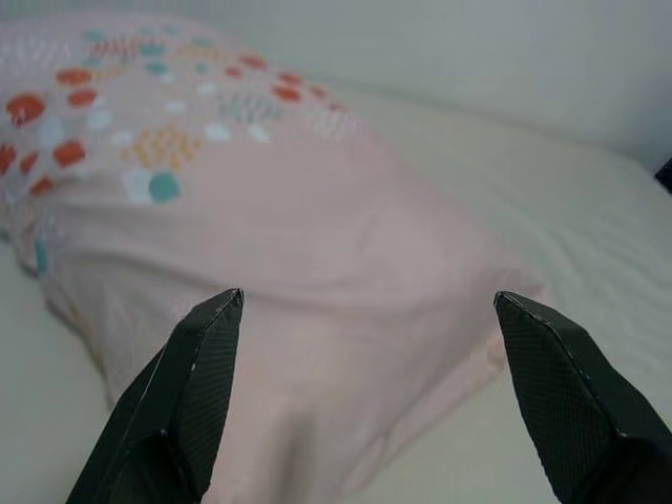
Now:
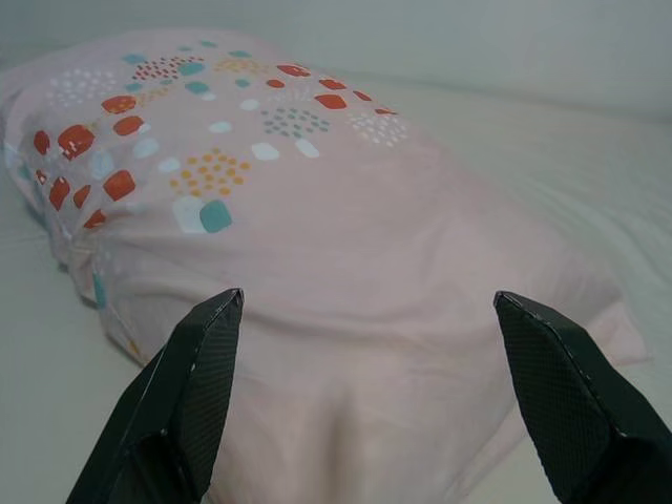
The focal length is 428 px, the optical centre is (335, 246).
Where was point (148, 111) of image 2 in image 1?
[104, 86]
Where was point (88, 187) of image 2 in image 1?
[36, 154]
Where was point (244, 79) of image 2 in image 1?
[203, 65]
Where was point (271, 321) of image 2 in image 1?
[211, 286]
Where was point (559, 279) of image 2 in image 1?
[483, 268]
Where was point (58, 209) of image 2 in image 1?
[2, 174]
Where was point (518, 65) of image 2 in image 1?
[470, 83]
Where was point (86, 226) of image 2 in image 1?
[31, 192]
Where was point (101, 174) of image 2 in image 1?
[50, 142]
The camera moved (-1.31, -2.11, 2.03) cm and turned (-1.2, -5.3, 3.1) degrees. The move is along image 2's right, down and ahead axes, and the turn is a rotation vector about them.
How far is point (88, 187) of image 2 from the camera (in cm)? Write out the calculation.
Match in image 1: (36, 154)
Lens distortion: small
Corrected for the turn = (36, 154) rotated by (1.2, 5.3, -3.1) degrees = (86, 165)
Shift in y = 165 − 187 = -22 px
Pixels from centre = 165 − 246 = -81 px
Depth = (focal length × move down − pixels from centre × move ahead) / shift = (428 × (-2.11) − (-81) × 2.03) / (-22) = (-903.08 − (-164.43)) / (-22) = -738.65 / (-22) = 33.6 cm
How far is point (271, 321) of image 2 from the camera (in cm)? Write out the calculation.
Match in image 1: (211, 286)
Lens distortion: small
Corrected for the turn = (211, 286) rotated by (1.2, 5.3, -3.1) degrees = (255, 282)
Shift in y = 282 − 321 = -39 px
Pixels from centre = 282 − 246 = 36 px
Depth = (focal length × move down − pixels from centre × move ahead) / shift = (428 × (-2.11) − 36 × 2.03) / (-39) = (-903.08 − 73.08) / (-39) = -976.16 / (-39) = 25.0 cm
